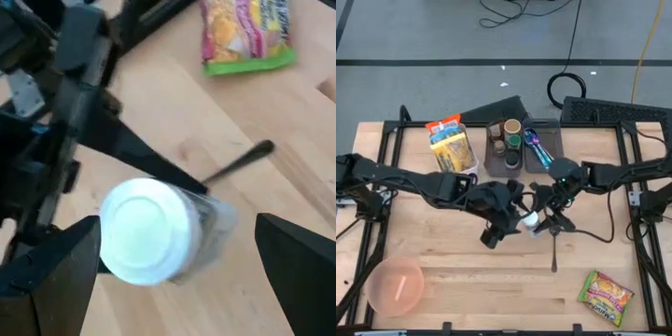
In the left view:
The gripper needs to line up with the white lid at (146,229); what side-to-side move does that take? Left 1 cm
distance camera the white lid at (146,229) 12 cm
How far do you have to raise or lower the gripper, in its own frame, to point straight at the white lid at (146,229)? Down 1 cm
